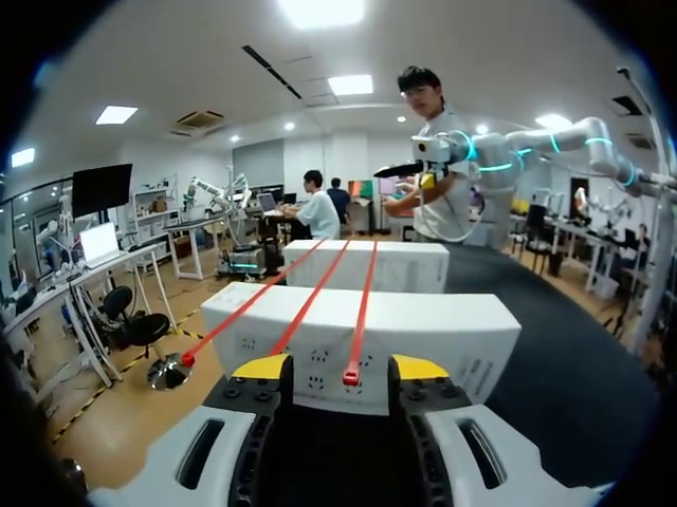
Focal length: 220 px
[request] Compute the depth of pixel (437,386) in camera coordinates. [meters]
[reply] 0.076 m
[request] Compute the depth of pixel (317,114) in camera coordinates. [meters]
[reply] 3.537 m
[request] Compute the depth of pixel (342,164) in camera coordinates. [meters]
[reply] 4.726 m
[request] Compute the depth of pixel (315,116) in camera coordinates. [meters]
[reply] 3.650 m
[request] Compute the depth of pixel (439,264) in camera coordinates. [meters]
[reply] 0.343 m
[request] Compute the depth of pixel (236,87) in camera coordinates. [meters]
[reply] 2.102 m
